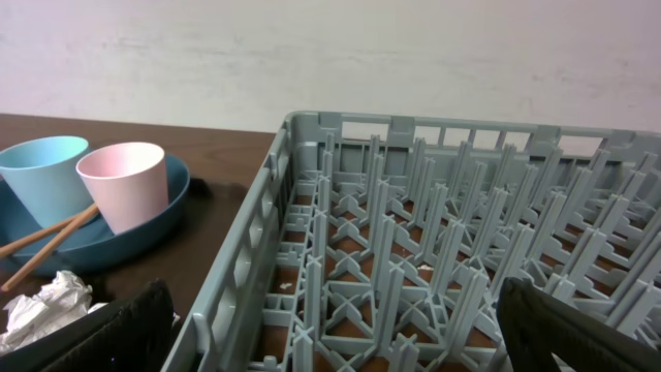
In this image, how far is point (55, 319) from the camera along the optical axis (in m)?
0.236

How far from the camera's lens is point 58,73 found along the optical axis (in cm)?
61.2

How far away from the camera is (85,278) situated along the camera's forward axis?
30.7 cm

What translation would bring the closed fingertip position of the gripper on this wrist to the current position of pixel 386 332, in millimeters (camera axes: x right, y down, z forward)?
(43, 72, 148)

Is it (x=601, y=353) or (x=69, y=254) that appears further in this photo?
(x=69, y=254)

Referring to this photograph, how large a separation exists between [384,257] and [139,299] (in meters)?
0.218

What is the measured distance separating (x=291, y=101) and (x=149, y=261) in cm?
36.4

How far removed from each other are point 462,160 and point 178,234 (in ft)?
1.138

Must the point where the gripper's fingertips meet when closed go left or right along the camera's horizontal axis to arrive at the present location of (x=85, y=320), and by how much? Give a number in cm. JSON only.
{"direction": "left", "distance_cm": 5.0}

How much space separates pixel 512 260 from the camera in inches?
10.87

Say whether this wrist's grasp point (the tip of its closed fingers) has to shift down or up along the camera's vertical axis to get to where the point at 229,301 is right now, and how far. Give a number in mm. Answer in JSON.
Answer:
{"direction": "down", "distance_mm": 38}

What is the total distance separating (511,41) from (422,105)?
15.9cm

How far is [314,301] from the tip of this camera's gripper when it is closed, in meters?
0.146

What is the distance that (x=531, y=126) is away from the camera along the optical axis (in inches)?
16.09

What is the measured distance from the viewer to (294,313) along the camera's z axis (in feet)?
0.878

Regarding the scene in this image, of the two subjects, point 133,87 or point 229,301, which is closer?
point 229,301

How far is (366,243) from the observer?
1.143ft

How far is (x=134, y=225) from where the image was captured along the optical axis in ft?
1.093

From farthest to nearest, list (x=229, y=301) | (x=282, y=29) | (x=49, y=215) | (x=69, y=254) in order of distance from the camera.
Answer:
(x=282, y=29) > (x=49, y=215) > (x=69, y=254) > (x=229, y=301)

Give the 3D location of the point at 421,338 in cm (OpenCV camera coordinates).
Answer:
(7.5, 12.2, 26.4)

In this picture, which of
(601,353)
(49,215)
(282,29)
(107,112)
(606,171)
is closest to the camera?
(601,353)

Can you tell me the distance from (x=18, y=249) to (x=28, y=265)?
0.018m

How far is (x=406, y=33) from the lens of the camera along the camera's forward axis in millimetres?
520

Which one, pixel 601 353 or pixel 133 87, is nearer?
pixel 601 353

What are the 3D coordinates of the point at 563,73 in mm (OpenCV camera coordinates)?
(374, -175, 525)

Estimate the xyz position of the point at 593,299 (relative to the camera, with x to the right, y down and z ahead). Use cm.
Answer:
(24.3, 10.5, 30.3)

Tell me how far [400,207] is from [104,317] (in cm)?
36.3
